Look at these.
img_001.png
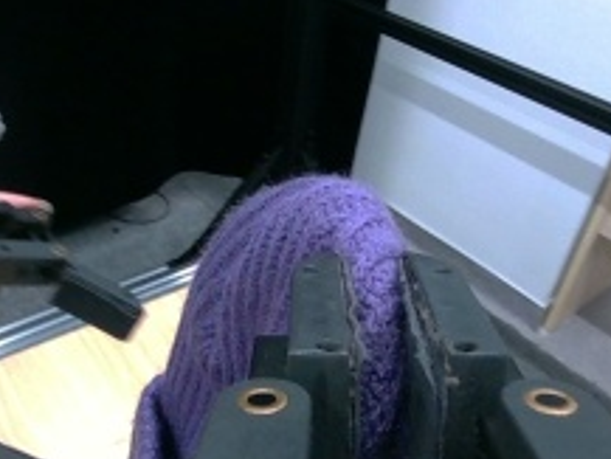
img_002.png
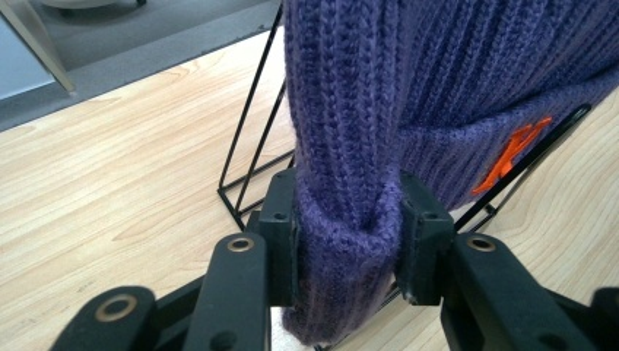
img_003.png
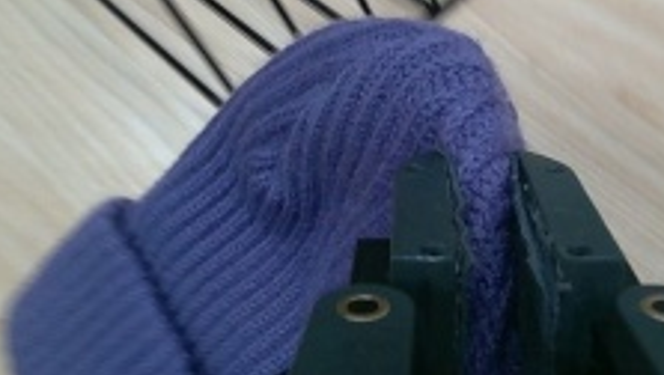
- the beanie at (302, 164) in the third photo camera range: 0.16 metres
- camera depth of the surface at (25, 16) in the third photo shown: 0.33 metres
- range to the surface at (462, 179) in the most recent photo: 0.11 metres
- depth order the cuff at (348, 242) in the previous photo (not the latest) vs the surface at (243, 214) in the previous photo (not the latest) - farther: the surface at (243, 214) in the previous photo (not the latest)
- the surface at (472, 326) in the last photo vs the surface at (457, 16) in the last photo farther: the surface at (457, 16) in the last photo
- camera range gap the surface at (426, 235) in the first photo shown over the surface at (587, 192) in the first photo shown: 0.42 metres
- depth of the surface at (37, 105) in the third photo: 0.30 metres
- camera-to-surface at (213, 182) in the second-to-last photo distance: 0.29 metres
